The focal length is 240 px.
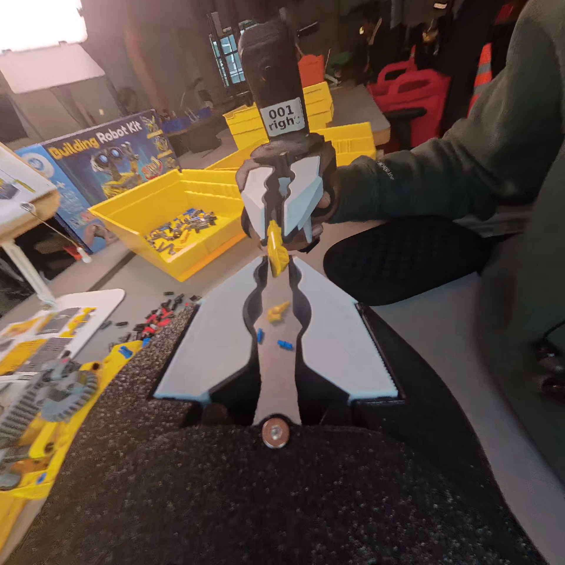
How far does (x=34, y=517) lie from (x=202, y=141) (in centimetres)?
106.8

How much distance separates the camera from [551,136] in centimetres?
22.4

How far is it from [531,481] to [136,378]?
0.739 ft

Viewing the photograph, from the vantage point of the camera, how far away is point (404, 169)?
30.0cm

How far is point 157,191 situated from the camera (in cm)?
55.8

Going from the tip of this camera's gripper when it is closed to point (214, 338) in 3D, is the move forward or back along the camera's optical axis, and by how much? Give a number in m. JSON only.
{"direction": "back", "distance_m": 0.072}

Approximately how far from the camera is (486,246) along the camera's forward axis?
26.8 centimetres

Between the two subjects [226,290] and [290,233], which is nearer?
[226,290]

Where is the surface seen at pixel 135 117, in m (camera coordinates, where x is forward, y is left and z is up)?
(0.563, 0.349, 0.391)

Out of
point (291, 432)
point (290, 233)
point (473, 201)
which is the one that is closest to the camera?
point (291, 432)

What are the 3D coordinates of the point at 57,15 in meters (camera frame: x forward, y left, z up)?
(0.458, 0.434, 0.516)

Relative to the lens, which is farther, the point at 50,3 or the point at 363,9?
the point at 363,9

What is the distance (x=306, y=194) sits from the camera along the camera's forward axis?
0.554ft

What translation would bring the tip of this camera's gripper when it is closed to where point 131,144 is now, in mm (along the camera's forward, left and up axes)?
(418, 362, 317)

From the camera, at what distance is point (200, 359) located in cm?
7.3

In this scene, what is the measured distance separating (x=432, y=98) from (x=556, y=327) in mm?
1103

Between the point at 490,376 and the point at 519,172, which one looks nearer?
the point at 490,376

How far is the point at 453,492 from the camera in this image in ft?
0.143

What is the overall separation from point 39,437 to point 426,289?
1.085 feet

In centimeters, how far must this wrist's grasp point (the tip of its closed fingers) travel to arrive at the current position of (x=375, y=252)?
19.4

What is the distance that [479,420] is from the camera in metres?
0.170

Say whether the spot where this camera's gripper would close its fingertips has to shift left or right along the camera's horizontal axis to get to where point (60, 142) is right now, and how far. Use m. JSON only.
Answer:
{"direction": "left", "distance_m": 0.446}

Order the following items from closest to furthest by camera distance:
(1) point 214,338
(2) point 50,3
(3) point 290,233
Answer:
(1) point 214,338 < (3) point 290,233 < (2) point 50,3

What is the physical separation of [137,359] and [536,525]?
22.2cm

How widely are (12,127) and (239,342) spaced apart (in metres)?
0.732

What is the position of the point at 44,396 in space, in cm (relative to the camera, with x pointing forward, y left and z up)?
(13.3, 13.3, -6.4)

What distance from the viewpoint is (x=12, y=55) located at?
1.538 ft
